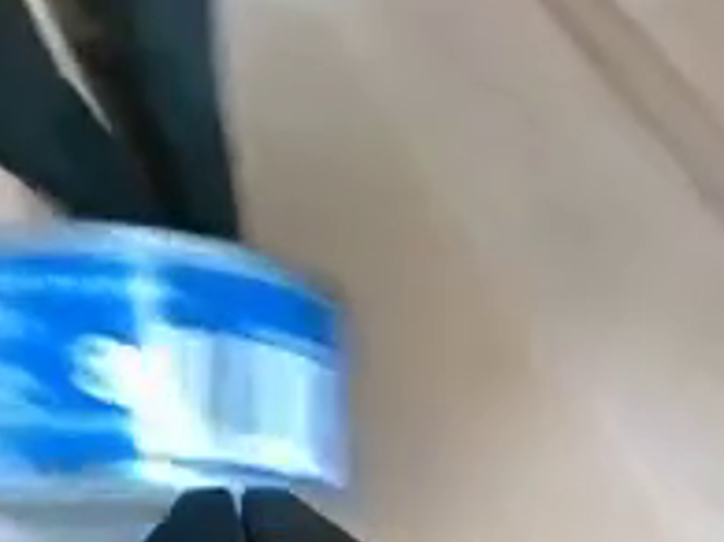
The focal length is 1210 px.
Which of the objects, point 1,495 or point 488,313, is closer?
point 1,495

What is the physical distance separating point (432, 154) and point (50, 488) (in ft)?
0.362

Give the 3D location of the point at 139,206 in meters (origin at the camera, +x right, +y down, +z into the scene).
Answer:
(-0.034, -0.010, 0.180)

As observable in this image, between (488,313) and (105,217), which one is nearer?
(105,217)

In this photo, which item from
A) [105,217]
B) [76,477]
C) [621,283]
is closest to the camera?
[76,477]

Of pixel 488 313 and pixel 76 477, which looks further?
pixel 488 313

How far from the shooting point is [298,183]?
23.6 cm

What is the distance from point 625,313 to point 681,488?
0.030 meters

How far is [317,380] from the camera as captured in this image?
0.555ft

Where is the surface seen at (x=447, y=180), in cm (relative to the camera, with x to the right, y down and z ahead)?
(1.4, -1.6, 22.7)

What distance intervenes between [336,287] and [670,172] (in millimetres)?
60

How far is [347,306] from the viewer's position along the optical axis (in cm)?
22.5

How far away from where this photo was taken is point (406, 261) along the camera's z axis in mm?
225

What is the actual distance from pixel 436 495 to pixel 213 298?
72 millimetres

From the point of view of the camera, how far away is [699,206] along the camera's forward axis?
0.214 metres

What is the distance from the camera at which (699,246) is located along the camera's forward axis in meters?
0.211

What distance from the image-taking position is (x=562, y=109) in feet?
0.741

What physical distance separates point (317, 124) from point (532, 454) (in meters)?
0.076

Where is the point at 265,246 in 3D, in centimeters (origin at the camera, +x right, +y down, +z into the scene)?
(-1.9, -0.5, 23.4)

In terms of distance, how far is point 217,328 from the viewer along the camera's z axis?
15.5 cm

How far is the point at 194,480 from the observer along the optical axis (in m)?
0.151

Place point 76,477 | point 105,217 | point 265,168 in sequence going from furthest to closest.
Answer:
point 265,168
point 105,217
point 76,477
